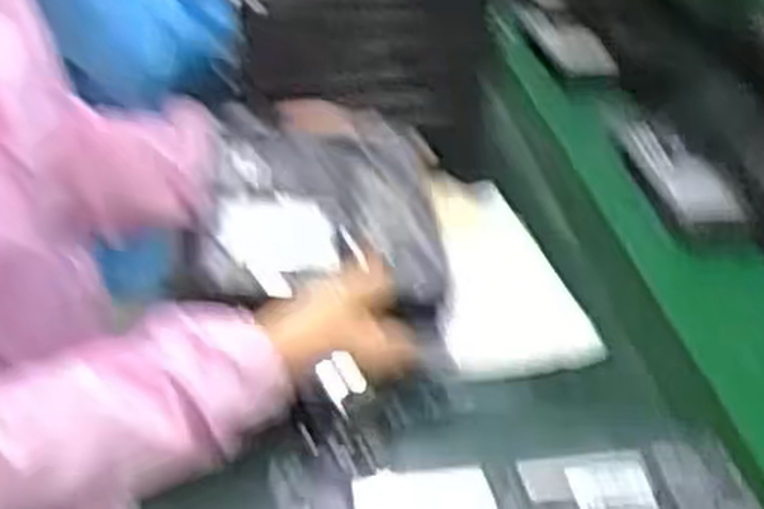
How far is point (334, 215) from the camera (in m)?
0.841
